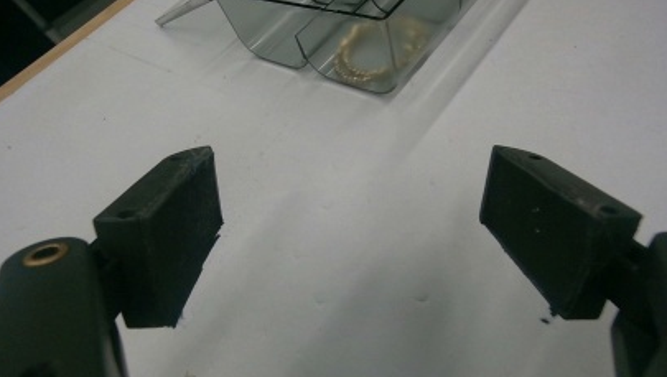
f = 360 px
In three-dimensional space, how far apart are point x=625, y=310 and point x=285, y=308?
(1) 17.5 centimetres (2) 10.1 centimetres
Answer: 2
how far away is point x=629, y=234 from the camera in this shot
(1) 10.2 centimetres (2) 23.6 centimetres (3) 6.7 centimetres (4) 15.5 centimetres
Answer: 3
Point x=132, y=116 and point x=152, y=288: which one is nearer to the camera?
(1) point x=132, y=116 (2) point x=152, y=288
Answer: 2
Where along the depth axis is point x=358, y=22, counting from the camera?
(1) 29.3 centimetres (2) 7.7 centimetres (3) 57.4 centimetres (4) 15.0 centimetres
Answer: 4
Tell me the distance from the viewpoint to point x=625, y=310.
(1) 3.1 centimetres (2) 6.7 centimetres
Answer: 2
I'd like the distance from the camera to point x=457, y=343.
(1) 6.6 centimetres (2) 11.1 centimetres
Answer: 2
